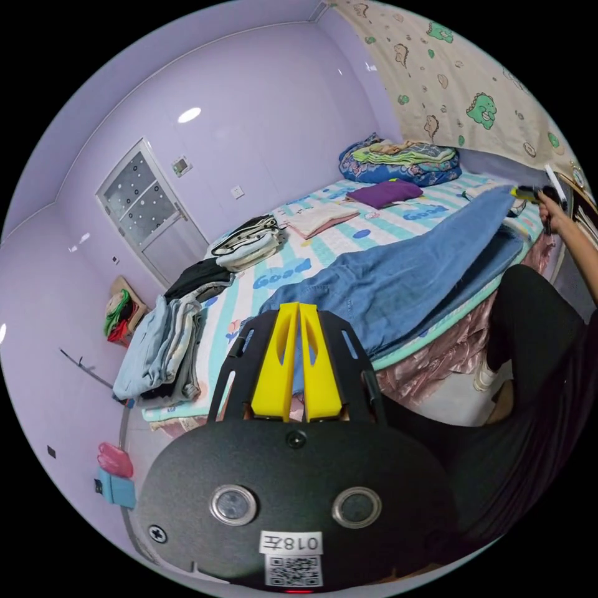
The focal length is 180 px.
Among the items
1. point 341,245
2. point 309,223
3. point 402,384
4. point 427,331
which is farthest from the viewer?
point 309,223

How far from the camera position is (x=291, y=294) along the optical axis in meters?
0.547

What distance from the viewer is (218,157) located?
4.666 ft

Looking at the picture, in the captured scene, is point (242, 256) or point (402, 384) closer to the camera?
point (402, 384)

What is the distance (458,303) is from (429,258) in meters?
0.188

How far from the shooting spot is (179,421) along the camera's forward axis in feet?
1.441

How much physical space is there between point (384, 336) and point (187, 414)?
2.147 ft

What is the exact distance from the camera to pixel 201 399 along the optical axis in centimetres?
46.6

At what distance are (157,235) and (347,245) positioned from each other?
248.9cm

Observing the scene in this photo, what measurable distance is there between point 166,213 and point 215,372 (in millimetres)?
2300

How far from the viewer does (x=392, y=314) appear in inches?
16.91

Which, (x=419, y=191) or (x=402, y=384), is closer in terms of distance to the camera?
(x=402, y=384)

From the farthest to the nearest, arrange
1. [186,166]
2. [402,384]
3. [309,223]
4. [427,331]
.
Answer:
1. [186,166]
2. [309,223]
3. [402,384]
4. [427,331]

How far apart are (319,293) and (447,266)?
17.11 inches

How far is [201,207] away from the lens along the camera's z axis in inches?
68.41

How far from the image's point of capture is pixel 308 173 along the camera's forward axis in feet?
5.782

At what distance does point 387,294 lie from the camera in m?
0.464

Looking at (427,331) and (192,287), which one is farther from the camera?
(192,287)

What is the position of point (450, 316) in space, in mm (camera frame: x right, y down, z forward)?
(426, 35, 388)

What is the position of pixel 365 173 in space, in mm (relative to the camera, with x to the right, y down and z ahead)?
(641, -1285, 1368)

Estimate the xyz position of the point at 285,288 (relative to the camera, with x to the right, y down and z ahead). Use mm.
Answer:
(-49, -53, 564)

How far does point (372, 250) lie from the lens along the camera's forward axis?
0.618 meters

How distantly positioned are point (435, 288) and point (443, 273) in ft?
0.250
